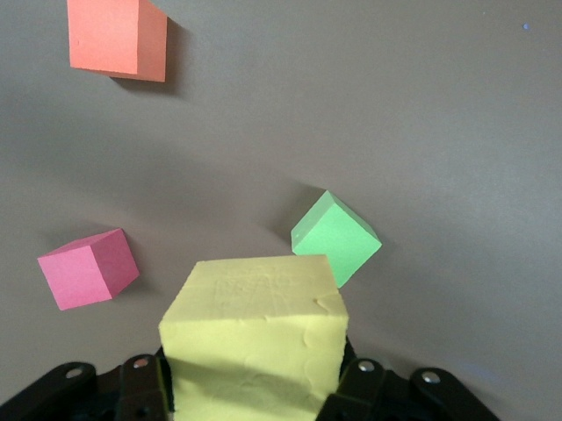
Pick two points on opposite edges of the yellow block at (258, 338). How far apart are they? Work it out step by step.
Physical size ≈ 6.2 cm
Edge pixels: (161, 338), (344, 338)
Apparent size = 344 − 161 = 183 px
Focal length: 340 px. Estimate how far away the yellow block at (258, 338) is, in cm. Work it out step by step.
Depth = focal length × physical size ÷ apparent size = 340 × 6.2 ÷ 183 = 11.5 cm
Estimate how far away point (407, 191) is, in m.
0.355
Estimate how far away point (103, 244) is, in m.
0.347
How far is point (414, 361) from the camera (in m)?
0.404
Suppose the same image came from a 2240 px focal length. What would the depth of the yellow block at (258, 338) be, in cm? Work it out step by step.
Depth = focal length × physical size ÷ apparent size = 2240 × 6.2 ÷ 183 = 75.9 cm
